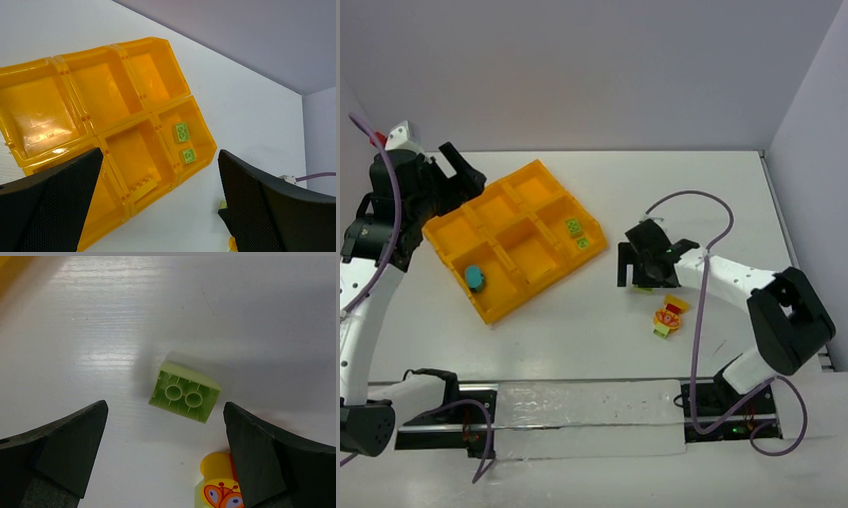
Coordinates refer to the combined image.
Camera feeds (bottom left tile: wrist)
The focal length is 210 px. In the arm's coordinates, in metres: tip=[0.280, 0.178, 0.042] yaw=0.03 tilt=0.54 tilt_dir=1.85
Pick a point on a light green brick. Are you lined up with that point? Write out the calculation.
Light green brick: pixel (185, 393)
Where the gripper would land: (167, 400)
Offset right in the picture ≈ 0.013 m
Offset up in the picture ≈ 0.007 m
Picture right, in the arm's axes = (cos(yaw), sin(yaw)) = (cos(0.03), sin(0.03)) = (1.000, 0.030)
Picture up, in the arm's axes = (-sin(yaw), cos(yaw)) = (-0.030, 1.000)
Move = offset right × picture right + offset up × picture up = 0.013 × (1.000, 0.030) + 0.007 × (-0.030, 1.000) = (0.013, 0.007) m
Target = tip + move = (0.280, 0.178) + (0.013, 0.007) = (0.293, 0.185) m
Length of the move = √(0.013² + 0.007²) = 0.015 m
Lined up (within 0.02 m)? 0.015 < 0.02, so yes
